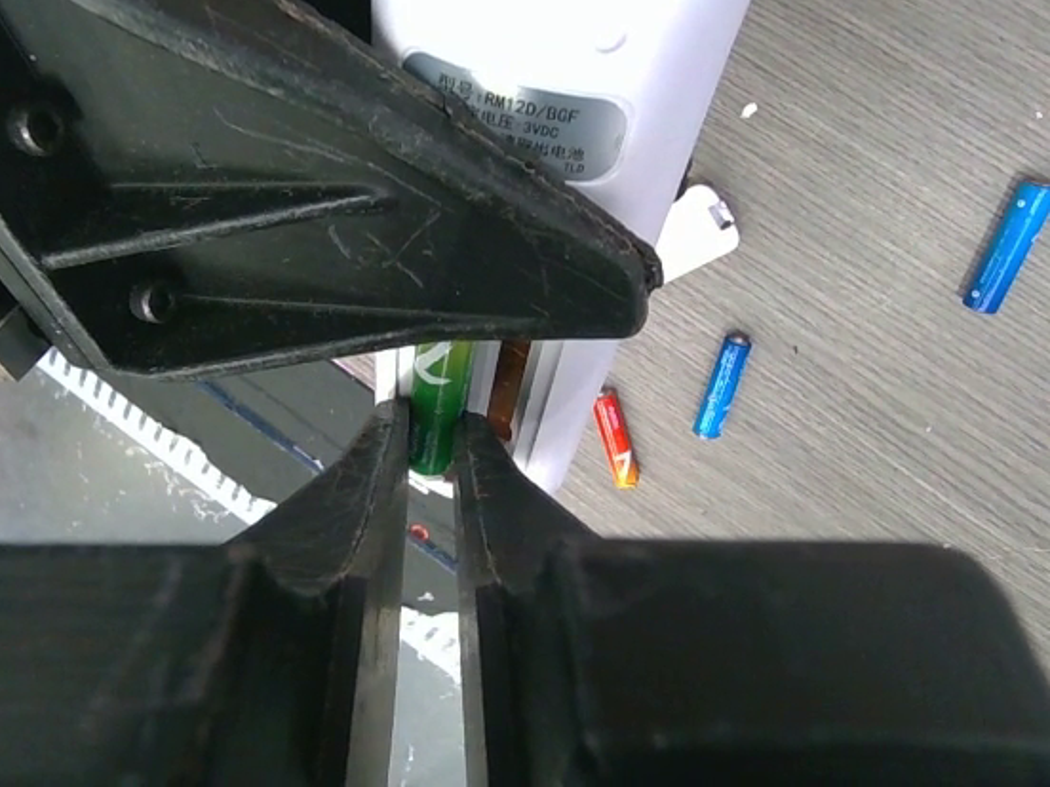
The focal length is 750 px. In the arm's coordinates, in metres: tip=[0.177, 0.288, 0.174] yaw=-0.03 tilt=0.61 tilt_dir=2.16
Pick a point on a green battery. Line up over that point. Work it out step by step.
Green battery: at (444, 364)
Where the gripper would land: (430, 420)
Gap right in the image: about 0.008 m
Gap up in the image: about 0.020 m
Image right, in the arm's axes = (cos(yaw), sin(yaw)) = (cos(-0.03), sin(-0.03)) = (1.000, -0.030)
Image up, in the arm's axes = (-sin(yaw), cos(yaw)) = (0.030, 1.000)
Move = gap right * image right + gap up * image up = 0.008 * (1.000, -0.030) + 0.020 * (0.030, 1.000) = (0.009, 0.020) m
Goal = tip + move = (0.177, 0.288) + (0.009, 0.020) = (0.186, 0.308) m
Distance to move = sqrt(0.009^2 + 0.020^2) = 0.022 m
Already lined up (within 0.02 m)? 0.022 >= 0.02, so no
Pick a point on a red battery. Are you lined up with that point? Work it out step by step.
Red battery: at (613, 426)
Where the gripper would land: (430, 420)
Gap right in the image: about 0.016 m
Gap up in the image: about -0.078 m
Image right, in the arm's axes = (cos(yaw), sin(yaw)) = (cos(-0.03), sin(-0.03)) = (1.000, -0.030)
Image up, in the arm's axes = (-sin(yaw), cos(yaw)) = (0.030, 1.000)
Move = gap right * image right + gap up * image up = 0.016 * (1.000, -0.030) + (-0.078) * (0.030, 1.000) = (0.014, -0.078) m
Goal = tip + move = (0.177, 0.288) + (0.014, -0.078) = (0.191, 0.210) m
Distance to move = sqrt(0.014^2 + (-0.078)^2) = 0.079 m
Lined up (within 0.02 m)? 0.079 >= 0.02, so no
